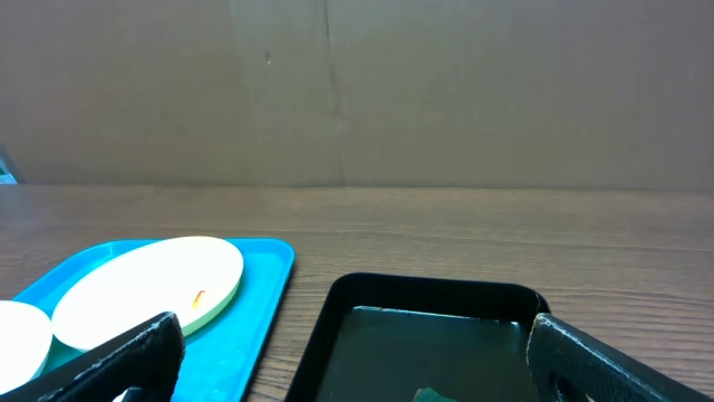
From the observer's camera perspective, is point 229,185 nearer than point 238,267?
No

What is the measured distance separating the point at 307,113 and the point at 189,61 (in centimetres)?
21.7

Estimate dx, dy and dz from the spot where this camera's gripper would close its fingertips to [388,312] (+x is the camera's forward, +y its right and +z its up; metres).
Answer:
(0.257, 0.034, -0.074)

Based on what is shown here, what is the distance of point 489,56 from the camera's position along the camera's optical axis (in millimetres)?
514

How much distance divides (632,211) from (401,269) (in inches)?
13.71

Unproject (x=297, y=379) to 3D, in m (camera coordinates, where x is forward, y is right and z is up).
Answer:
(0.252, -0.039, -0.125)

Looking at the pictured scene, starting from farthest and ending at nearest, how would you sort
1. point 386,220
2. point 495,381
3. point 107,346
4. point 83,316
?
point 386,220, point 83,316, point 495,381, point 107,346

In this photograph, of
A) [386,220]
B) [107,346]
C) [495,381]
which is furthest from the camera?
[386,220]

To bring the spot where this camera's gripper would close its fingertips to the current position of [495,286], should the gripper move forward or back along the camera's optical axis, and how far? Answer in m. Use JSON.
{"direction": "forward", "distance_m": 0.227}

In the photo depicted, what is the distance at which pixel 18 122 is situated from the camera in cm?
73.7

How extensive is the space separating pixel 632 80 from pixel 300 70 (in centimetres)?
47.7

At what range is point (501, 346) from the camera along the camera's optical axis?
1.003 ft

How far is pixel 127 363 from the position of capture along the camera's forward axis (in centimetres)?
7.3

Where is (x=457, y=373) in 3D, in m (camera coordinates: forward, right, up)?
(0.286, 0.083, -0.138)

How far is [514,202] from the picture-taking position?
1.803 ft

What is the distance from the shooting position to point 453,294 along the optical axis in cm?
33.4

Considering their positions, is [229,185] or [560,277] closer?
[560,277]

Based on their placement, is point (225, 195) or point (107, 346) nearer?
point (107, 346)

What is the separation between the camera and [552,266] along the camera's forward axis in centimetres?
40.6

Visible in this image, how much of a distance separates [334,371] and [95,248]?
15.34 inches

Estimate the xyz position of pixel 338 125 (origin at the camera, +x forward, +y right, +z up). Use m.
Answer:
(0.606, -0.025, 0.124)

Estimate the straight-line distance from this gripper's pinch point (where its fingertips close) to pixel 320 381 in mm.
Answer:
222

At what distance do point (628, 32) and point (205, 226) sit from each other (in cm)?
64.9

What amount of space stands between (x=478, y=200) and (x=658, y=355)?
30.7 centimetres

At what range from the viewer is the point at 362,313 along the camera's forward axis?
1.156ft

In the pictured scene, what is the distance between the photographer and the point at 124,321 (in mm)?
368

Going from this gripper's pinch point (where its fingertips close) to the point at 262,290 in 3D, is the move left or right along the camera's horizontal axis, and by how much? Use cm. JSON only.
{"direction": "left", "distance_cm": 10.0}
